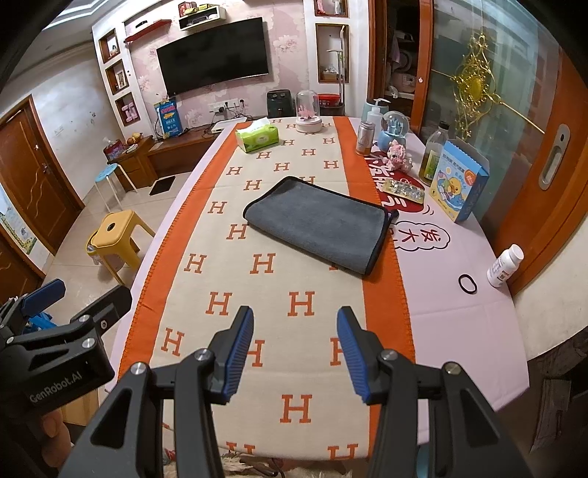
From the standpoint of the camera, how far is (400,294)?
0.370 meters

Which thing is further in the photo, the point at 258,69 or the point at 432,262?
the point at 258,69

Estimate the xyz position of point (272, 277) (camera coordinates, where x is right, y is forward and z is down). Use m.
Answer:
(-0.042, 0.411, 0.046)

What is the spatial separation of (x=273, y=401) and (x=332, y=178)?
0.542 metres

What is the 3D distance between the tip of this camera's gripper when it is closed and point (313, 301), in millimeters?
253

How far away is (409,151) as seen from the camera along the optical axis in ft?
2.269

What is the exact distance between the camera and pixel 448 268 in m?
0.391

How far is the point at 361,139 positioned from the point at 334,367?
639mm

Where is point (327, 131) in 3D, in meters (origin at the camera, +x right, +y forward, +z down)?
(0.128, 0.791, -0.477)

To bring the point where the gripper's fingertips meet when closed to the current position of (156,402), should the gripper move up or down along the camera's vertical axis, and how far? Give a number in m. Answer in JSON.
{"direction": "down", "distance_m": 0.023}

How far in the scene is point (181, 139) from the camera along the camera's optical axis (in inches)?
74.27

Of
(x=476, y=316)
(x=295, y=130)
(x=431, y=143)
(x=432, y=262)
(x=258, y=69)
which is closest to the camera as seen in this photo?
(x=476, y=316)

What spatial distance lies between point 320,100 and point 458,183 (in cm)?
157.9

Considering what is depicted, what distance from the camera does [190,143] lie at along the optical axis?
5.976ft

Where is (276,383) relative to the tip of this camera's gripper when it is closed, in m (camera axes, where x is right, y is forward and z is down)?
(-0.029, 0.166, 0.160)

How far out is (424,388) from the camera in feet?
0.208

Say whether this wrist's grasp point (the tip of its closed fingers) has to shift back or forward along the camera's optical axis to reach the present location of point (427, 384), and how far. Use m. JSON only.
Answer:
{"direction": "back", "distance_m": 0.065}

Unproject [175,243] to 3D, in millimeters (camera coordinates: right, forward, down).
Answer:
(-287, 483, -21)

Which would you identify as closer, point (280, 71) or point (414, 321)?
point (414, 321)

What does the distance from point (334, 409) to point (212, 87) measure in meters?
2.542

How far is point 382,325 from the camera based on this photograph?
33.9 cm

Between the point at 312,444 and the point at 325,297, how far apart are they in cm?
24.8

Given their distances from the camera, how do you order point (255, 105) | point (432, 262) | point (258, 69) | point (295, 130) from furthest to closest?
point (255, 105), point (258, 69), point (295, 130), point (432, 262)

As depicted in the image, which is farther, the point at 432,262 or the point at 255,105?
the point at 255,105

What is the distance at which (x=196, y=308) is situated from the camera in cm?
37.9

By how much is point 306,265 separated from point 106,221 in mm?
1443

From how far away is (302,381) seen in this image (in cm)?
29.5
